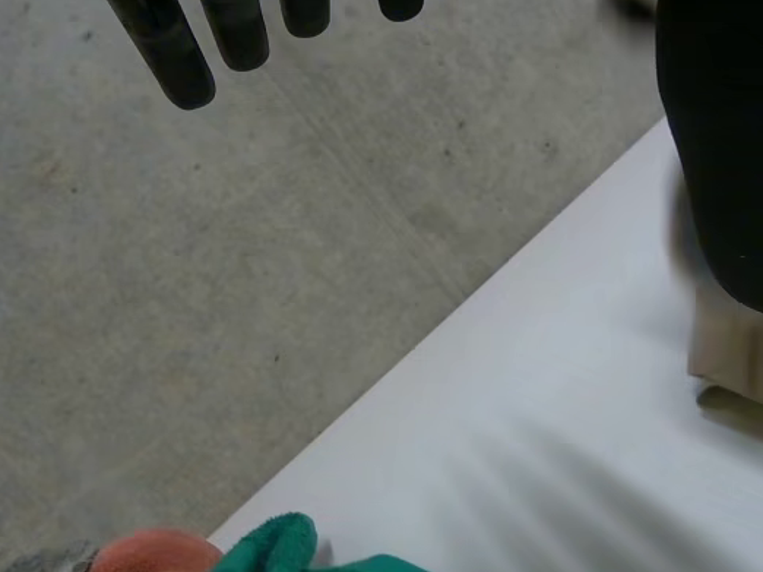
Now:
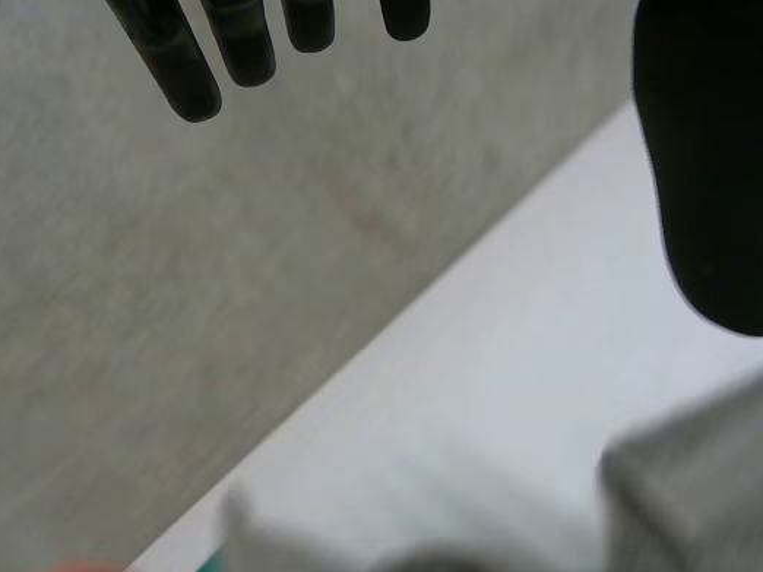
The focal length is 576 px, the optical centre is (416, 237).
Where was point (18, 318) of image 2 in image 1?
[115, 312]
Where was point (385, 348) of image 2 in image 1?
[442, 339]
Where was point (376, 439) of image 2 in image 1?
[422, 426]
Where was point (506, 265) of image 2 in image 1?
[559, 256]
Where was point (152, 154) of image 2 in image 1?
[222, 162]
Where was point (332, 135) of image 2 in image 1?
[387, 134]
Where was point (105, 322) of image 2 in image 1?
[188, 315]
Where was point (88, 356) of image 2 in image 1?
[174, 345]
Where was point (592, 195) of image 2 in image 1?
[650, 181]
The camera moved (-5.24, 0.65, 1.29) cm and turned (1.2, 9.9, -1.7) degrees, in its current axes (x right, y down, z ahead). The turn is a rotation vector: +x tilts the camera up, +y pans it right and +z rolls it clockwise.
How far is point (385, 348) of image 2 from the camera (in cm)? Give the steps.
In image 1: (442, 339)
Lens distortion: small
With the camera's turn undone = (442, 339) rotated by (-1.2, -9.9, 1.7) degrees = (339, 352)
Disparity in x = 339 - 385 = -46 px
Pixels from centre = 339 - 416 = -77 px
Depth = (focal length * move right - pixels from centre * move ahead) / disparity = (576 * (-5.24) - (-77) * 1.29) / (-46) = (-3018.24 - (-99.33)) / (-46) = -2918.91 / (-46) = 63.5 cm
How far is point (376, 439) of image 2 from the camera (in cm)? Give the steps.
In image 1: (422, 426)
Lens distortion: small
With the camera's turn undone = (422, 426) rotated by (-1.2, -9.9, 1.7) degrees = (315, 441)
Disparity in x = 315 - 376 = -61 px
Pixels from centre = 315 - 416 = -101 px
Depth = (focal length * move right - pixels from centre * move ahead) / disparity = (576 * (-5.24) - (-101) * 1.29) / (-61) = (-3018.24 - (-130.29)) / (-61) = -2887.95 / (-61) = 47.3 cm
